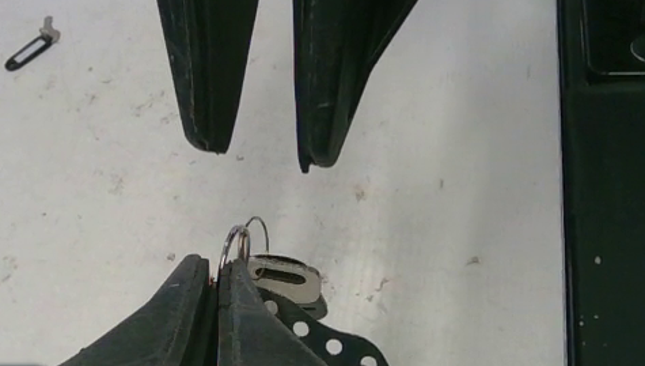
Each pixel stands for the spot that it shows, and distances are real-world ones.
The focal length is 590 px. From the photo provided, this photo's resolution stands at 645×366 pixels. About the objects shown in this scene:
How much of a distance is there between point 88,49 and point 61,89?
5.0 cm

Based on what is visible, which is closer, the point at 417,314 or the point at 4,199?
the point at 417,314

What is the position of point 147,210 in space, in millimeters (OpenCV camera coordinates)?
(-106, 16, 345)

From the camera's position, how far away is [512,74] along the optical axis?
1.209 feet

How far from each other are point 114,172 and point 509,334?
0.828 feet

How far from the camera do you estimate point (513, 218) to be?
11.84 inches

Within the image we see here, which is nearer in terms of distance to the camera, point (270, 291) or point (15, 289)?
point (270, 291)

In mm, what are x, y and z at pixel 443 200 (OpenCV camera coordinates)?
(61, 9, 314)

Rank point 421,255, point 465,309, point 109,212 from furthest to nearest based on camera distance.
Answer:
point 109,212 → point 421,255 → point 465,309

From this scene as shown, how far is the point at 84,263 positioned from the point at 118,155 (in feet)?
0.29

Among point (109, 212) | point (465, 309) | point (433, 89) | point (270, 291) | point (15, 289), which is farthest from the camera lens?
point (433, 89)

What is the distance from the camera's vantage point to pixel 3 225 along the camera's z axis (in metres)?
0.36

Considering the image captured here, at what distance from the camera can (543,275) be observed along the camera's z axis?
278 mm

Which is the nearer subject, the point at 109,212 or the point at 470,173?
the point at 470,173

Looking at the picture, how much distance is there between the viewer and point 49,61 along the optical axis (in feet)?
1.57

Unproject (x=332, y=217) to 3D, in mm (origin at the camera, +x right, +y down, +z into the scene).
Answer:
(4, 18, 318)

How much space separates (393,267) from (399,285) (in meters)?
0.01

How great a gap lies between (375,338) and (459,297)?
0.140ft

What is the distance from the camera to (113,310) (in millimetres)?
300

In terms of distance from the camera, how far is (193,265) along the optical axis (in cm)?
13.1

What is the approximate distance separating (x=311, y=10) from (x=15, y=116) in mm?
390

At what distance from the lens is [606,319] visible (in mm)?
260

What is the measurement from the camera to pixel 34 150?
40.2 cm
